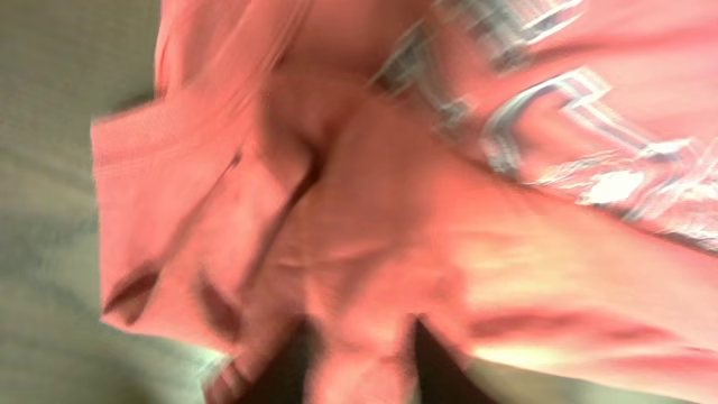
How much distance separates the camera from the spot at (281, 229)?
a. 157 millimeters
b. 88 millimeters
a. 157 millimeters
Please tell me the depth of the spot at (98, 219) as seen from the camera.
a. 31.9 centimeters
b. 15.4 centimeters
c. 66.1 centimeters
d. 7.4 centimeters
b. 15.4 centimeters
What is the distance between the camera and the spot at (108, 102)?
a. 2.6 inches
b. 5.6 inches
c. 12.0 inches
b. 5.6 inches
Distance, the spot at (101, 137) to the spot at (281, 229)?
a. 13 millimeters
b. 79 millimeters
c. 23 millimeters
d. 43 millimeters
b. 79 millimeters
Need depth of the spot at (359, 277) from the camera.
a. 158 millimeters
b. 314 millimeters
a. 158 millimeters
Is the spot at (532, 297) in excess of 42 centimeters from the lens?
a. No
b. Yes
a. No
